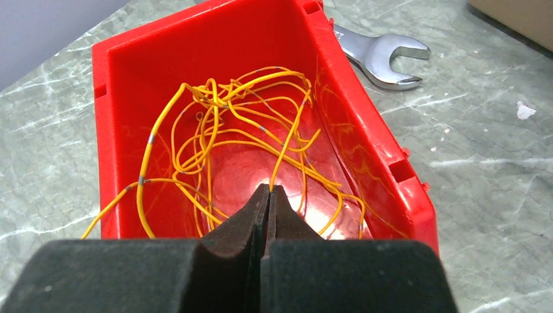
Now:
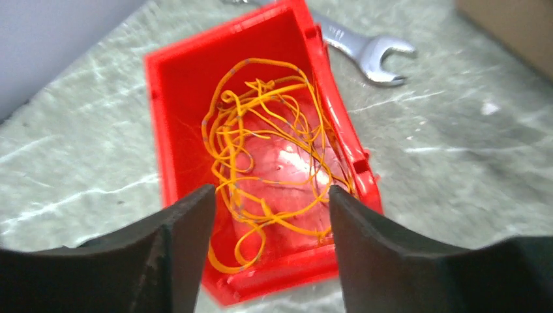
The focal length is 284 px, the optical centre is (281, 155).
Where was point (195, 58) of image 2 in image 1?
[162, 48]
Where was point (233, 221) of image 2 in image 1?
hidden
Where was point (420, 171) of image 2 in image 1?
[453, 189]
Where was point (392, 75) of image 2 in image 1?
[404, 76]
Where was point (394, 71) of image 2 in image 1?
[406, 73]
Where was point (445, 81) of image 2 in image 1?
[466, 83]
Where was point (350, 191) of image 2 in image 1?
[367, 218]
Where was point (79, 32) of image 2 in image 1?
[33, 43]
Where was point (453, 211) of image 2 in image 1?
[504, 240]
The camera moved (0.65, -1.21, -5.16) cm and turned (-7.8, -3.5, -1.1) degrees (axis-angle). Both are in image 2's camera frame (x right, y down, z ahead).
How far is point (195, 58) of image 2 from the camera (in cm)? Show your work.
In image 1: (162, 48)
Lens distortion: small
Corrected for the turn = (162, 48) rotated by (7.8, 3.5, 1.1) degrees = (178, 2)
Shift in y = 2 - 58 = -56 px
Pixels from centre = 2 - 155 = -153 px
Depth = (focal length * move down - pixels from centre * move ahead) / shift = (284 * (-1.21) - (-153) * (-5.16)) / (-56) = (-343.64 - 789.48) / (-56) = -1133.12 / (-56) = 20.2 cm
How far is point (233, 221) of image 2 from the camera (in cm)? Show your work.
In image 1: hidden, so can't triangulate
Depth ≈ 23.2 cm
